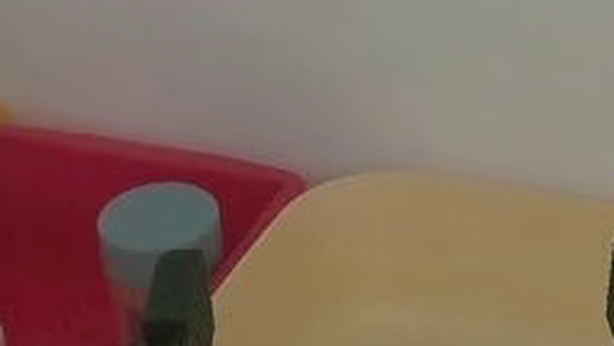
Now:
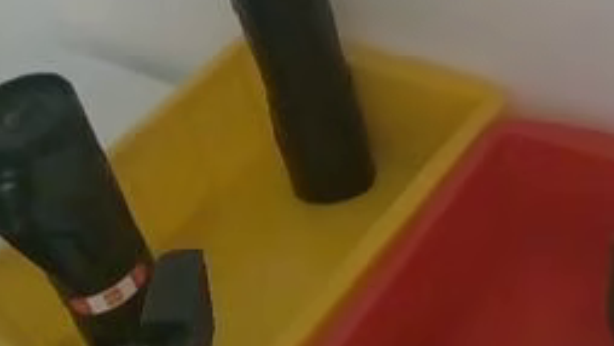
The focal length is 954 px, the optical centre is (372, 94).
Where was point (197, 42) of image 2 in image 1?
out of view
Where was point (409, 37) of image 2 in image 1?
out of view
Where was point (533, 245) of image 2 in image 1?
[23, 249]
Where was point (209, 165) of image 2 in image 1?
out of view
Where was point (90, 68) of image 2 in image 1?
out of view
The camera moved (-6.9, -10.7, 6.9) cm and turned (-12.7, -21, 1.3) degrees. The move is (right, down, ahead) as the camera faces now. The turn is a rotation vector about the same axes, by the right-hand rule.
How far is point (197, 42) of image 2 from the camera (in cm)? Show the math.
Same point in image 1: out of view, so can't triangulate
Depth ≈ 62.6 cm
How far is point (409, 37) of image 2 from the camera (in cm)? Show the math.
Same point in image 1: out of view, so can't triangulate
Depth ≈ 49.7 cm
